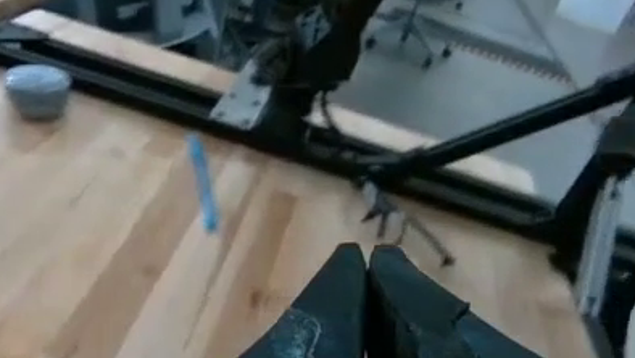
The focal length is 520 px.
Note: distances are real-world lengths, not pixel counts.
The distance from pixel (91, 89) to pixel (20, 70) is 0.083m.
Along the camera's viewing axis, pixel (20, 70) is 0.550m out.
The z-distance from the camera to pixel (28, 87) is 0.534m.
The z-distance from the camera to pixel (534, 253) is 0.608m.
The straight-line distance between pixel (352, 142) and pixel (543, 58) is 3.937m.
